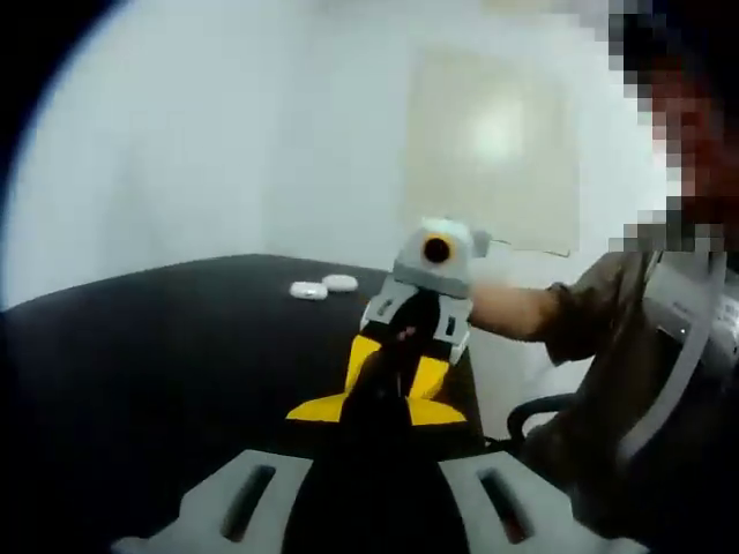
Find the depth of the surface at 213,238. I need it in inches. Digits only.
24.9
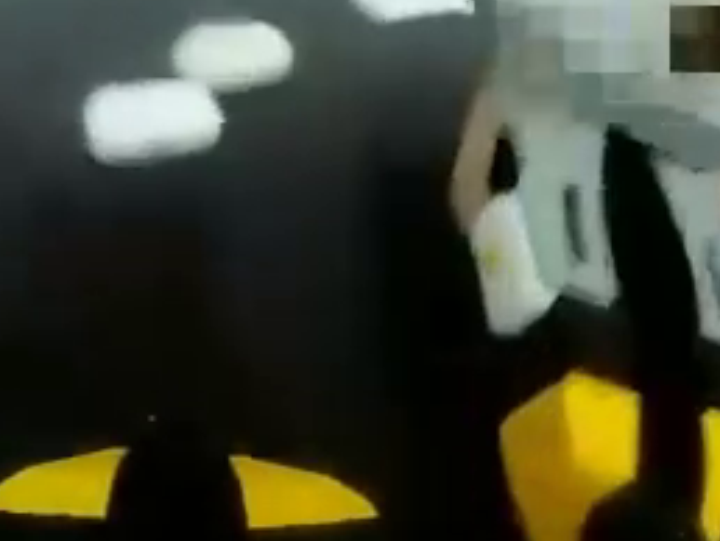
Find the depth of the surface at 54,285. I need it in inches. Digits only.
6.9
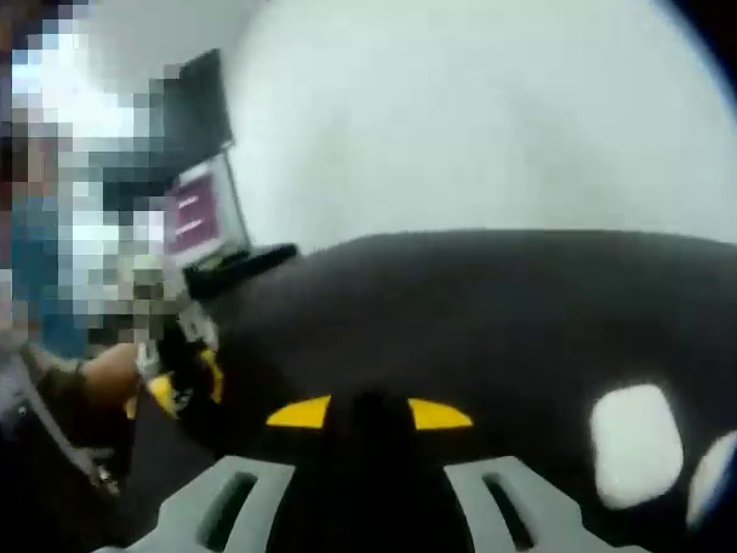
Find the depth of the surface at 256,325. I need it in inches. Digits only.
12.4
